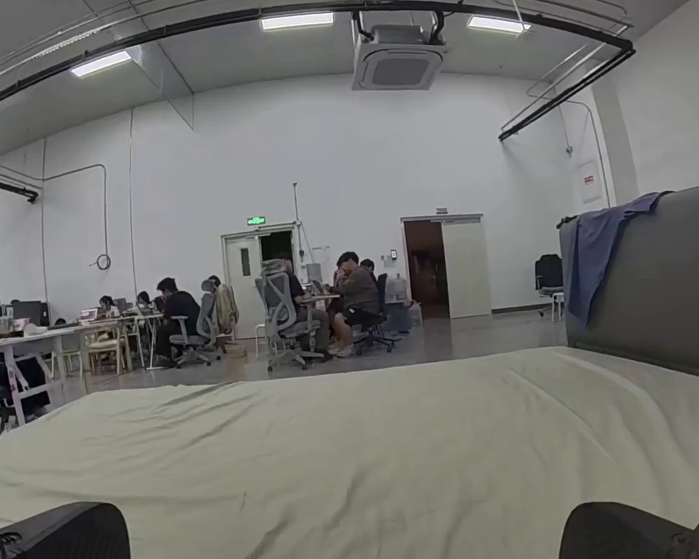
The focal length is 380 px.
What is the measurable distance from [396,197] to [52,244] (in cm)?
763.9

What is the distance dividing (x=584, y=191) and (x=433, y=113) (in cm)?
371.7

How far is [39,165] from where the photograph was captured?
6.897 meters

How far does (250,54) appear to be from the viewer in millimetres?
6317

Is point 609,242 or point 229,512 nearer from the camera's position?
point 229,512

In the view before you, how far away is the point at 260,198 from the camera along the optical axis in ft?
23.930

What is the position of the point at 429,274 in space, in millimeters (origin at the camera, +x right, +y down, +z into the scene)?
(1622, -109, 7652)

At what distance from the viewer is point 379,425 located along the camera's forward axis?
0.800m

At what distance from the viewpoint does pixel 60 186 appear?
6940mm

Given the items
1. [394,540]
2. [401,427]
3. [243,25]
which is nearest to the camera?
[394,540]

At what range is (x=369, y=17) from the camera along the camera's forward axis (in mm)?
5300

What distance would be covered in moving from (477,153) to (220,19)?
5.869 metres

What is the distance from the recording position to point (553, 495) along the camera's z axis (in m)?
0.421

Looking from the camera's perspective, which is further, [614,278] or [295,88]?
[295,88]

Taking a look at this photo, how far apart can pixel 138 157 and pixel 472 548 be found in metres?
8.731

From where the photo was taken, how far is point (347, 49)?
6.572m

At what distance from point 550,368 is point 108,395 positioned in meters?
1.592

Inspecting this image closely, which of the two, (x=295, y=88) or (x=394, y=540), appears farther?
(x=295, y=88)

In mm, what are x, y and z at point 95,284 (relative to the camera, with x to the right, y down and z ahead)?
(-5363, -16, 6934)

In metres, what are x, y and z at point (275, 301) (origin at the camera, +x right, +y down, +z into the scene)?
(-0.787, 0.229, 4.005)

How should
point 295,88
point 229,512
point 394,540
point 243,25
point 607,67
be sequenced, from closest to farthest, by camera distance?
point 394,540 < point 229,512 < point 607,67 < point 243,25 < point 295,88

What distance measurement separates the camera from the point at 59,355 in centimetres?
151.2

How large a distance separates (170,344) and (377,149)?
535.3 centimetres
